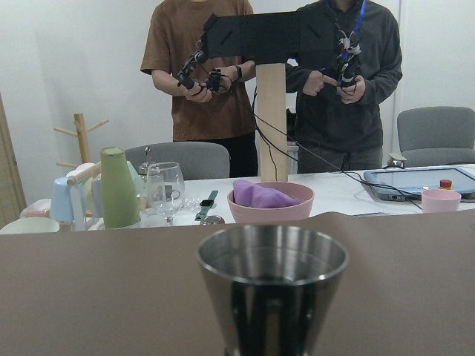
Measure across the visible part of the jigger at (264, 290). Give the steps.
Actual size ≈ 7.8 cm
Edges: (208, 290), (335, 290)
Apparent size = 335 - 208 = 127 px
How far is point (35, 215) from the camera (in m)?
0.87
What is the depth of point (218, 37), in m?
1.10
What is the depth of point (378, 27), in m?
1.40
